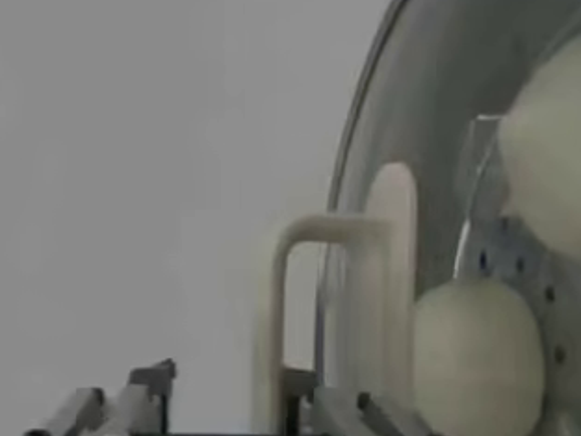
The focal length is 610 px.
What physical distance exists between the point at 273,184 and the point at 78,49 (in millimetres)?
210

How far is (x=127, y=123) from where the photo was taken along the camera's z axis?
1.725 feet

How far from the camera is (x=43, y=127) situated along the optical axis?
511 millimetres

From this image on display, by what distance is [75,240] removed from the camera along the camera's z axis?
51.2cm

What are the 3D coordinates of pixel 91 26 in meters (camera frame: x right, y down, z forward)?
(-0.176, -0.169, 0.520)

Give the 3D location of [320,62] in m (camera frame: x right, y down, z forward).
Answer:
(0.023, -0.136, 0.547)

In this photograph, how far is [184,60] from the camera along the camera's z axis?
0.529 meters

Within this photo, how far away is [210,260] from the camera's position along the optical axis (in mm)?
535

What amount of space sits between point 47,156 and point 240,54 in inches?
7.53

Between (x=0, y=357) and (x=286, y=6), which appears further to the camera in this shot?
(x=286, y=6)

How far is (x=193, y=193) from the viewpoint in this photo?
0.535 metres

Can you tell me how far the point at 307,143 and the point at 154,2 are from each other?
0.594ft

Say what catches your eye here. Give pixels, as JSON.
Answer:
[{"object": "cover", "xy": [411, 125]}]

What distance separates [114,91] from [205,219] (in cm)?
13.9

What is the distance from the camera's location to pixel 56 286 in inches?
19.96

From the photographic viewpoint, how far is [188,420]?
52.4 cm
